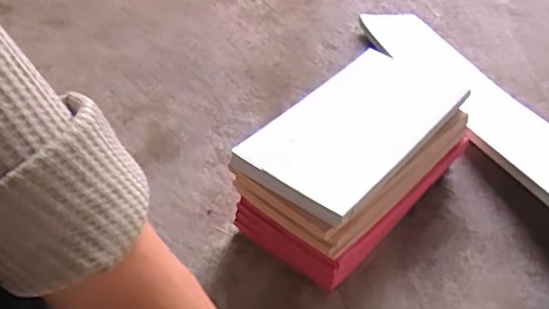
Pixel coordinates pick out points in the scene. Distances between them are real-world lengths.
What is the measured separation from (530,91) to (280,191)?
21.74 inches

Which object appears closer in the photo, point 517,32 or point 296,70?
point 296,70

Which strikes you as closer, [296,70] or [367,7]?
[296,70]

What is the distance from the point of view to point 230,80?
38.34 inches

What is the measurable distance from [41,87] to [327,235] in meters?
0.393

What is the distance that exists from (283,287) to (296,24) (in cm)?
63.0

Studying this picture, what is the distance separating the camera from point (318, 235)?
589 millimetres

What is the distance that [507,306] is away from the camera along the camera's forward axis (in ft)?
2.041

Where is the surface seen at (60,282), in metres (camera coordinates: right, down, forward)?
(-0.084, 0.050, 0.216)

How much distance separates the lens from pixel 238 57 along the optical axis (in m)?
1.032

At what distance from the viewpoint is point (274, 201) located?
2.027 ft

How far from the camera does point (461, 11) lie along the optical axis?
3.839ft

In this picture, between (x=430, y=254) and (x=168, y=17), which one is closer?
(x=430, y=254)

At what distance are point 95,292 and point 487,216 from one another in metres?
0.586

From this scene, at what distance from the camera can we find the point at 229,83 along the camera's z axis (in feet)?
3.170

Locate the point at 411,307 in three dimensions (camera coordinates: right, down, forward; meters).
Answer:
(0.154, 0.171, 0.618)

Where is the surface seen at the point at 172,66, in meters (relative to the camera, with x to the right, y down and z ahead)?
(-0.189, -0.162, 1.018)

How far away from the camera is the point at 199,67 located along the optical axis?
1000mm

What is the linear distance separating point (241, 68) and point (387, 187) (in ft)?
1.541

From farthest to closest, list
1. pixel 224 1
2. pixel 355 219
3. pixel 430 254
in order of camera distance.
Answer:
pixel 224 1 → pixel 430 254 → pixel 355 219

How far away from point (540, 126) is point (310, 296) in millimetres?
437

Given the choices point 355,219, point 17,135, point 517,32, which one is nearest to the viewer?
point 17,135

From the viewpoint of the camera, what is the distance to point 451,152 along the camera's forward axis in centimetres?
69.1
